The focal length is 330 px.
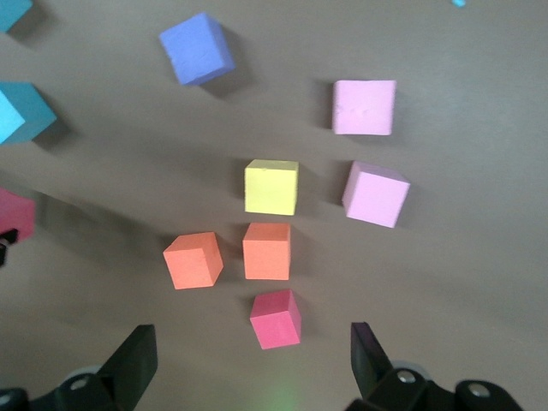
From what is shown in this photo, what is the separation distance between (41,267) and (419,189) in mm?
631

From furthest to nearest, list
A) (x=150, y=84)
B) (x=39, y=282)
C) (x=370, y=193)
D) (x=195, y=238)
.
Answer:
1. (x=39, y=282)
2. (x=195, y=238)
3. (x=150, y=84)
4. (x=370, y=193)

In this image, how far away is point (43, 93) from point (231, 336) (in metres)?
0.477

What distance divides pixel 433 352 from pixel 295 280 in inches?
10.09

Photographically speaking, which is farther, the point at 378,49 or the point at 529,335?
the point at 529,335

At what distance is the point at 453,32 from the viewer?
39.0cm

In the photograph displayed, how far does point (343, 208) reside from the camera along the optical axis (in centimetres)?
47.6

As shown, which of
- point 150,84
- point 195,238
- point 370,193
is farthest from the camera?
point 195,238

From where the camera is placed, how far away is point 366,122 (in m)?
0.378

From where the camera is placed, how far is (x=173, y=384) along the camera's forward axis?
62.5 cm

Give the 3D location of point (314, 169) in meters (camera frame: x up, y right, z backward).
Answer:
(0.053, 0.054, -0.463)

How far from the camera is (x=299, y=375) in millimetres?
583

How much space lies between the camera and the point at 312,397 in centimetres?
59.7

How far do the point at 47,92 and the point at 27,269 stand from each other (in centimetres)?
31.5

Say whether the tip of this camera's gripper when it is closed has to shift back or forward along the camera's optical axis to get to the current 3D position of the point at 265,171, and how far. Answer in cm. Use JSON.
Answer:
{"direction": "forward", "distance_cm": 24.8}

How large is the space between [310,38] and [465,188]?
285 mm

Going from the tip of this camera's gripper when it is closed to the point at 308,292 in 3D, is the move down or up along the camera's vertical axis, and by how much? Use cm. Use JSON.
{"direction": "down", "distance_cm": 7.6}

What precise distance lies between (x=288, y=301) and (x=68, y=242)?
378mm

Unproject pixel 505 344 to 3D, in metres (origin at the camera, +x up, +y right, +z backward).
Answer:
(-0.217, 0.361, -0.515)

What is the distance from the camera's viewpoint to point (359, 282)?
51.0 centimetres

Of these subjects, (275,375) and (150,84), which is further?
(275,375)

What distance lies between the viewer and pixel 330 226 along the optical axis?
0.487 metres

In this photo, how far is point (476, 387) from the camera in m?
0.096

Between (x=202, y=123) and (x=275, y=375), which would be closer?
(x=202, y=123)

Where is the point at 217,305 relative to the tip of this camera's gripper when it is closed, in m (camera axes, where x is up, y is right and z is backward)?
(-0.105, -0.087, -0.392)

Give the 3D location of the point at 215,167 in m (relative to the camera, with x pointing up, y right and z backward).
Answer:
(0.057, -0.087, -0.478)

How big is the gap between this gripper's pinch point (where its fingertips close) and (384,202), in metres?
0.284
